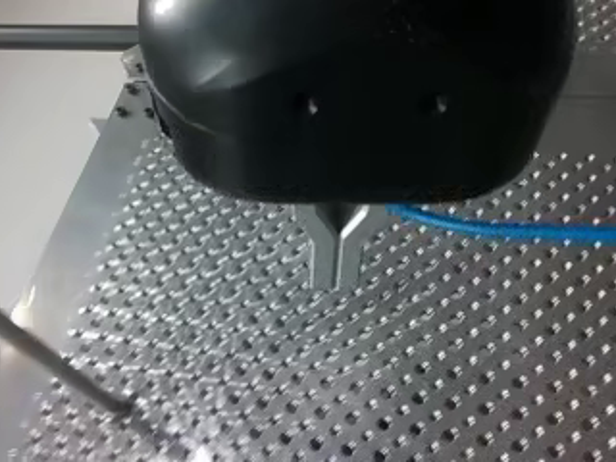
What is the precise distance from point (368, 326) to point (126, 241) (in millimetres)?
211

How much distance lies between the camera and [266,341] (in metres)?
0.41

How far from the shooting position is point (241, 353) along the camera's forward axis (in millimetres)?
406

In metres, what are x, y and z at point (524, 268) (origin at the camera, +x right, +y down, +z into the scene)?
(0.152, 0.026, 0.415)

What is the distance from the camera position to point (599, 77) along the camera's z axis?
50.5cm

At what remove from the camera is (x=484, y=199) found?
0.45 metres

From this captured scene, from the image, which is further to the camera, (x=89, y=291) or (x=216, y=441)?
(x=89, y=291)

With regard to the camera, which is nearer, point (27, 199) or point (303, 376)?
point (303, 376)

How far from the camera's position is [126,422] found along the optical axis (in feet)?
1.28

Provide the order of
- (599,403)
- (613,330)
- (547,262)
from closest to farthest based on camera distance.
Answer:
(599,403) < (613,330) < (547,262)

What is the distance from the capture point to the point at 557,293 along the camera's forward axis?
0.40 meters

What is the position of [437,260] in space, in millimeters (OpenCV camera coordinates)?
(94, 22, 427)

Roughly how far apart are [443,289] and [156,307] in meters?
0.21

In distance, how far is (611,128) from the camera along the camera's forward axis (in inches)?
18.63

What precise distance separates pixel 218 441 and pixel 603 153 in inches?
14.05

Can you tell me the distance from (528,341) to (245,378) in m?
0.19

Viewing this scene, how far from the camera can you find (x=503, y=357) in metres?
0.38

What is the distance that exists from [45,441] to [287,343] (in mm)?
177

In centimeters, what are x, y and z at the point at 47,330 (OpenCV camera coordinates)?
(-19.8, 7.5, 43.7)

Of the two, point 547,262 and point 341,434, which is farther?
point 547,262

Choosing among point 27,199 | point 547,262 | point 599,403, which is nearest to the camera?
point 599,403

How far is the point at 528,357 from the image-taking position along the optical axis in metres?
0.38

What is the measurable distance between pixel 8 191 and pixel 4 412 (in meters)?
0.23
